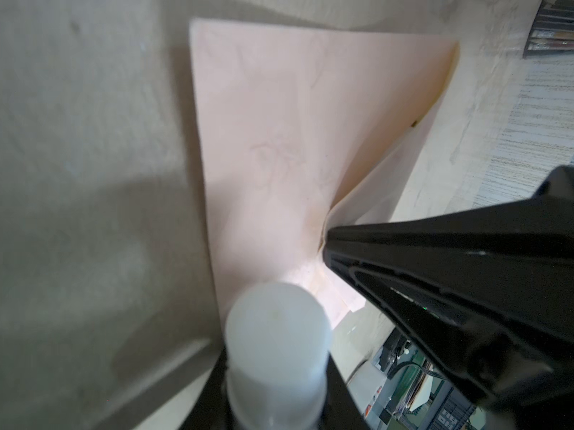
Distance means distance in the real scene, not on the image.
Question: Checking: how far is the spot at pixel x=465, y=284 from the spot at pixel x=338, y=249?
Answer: 0.044 metres

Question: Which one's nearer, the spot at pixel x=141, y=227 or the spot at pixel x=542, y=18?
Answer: the spot at pixel x=141, y=227

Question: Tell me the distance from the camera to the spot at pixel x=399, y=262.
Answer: 0.090 metres

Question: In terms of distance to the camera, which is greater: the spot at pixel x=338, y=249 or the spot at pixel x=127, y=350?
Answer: the spot at pixel x=338, y=249

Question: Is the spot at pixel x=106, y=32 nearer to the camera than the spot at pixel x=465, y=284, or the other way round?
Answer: the spot at pixel x=106, y=32

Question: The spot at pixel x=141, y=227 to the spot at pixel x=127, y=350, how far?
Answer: 0.035 metres

